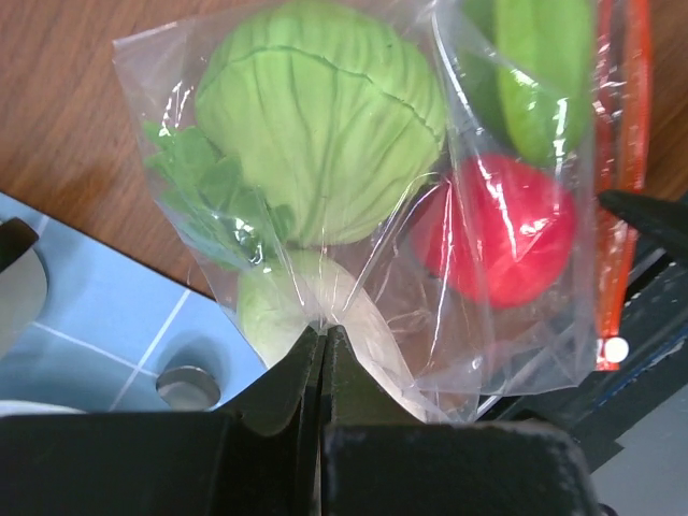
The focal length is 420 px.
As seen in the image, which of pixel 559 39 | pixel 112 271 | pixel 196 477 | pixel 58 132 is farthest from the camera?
pixel 112 271

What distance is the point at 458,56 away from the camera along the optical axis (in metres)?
0.191

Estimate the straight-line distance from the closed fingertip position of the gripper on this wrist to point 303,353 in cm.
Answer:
3.4

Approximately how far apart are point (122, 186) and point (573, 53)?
0.231 m

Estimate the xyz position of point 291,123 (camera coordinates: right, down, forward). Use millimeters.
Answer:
(-21, -50, 151)

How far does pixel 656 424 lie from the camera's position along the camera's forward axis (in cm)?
35.9

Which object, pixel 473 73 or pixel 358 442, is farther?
pixel 473 73

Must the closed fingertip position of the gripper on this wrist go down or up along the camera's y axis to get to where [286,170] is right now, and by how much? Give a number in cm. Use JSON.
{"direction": "up", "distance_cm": 5.8}

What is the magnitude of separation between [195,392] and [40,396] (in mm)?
107

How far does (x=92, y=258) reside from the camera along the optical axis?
235 millimetres

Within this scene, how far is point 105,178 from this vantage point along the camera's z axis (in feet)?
0.720

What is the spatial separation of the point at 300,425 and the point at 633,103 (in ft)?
0.767

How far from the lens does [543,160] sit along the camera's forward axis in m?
0.199

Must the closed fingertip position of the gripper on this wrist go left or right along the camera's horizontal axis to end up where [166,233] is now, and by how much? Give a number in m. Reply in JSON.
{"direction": "left", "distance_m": 0.097}

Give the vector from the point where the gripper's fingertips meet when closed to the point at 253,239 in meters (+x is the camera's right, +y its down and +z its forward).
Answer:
(-0.031, -0.033, 0.018)

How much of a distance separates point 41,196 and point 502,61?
0.787 feet

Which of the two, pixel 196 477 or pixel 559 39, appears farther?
pixel 559 39

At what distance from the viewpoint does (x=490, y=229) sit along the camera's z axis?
0.202 meters

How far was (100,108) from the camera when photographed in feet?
0.670

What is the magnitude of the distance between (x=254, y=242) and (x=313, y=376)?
0.272ft

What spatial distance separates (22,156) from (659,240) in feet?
1.015

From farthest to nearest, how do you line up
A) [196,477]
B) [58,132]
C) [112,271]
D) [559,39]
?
[112,271]
[58,132]
[559,39]
[196,477]

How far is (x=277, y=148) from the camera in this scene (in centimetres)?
15.3

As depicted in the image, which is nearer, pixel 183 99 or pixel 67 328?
pixel 183 99

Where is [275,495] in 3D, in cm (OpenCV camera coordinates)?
(-1.0, 3.1, 5.4)

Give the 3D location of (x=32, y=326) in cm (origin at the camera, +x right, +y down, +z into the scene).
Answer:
(-19.1, 3.9, 24.9)

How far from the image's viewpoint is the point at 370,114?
15.5 cm
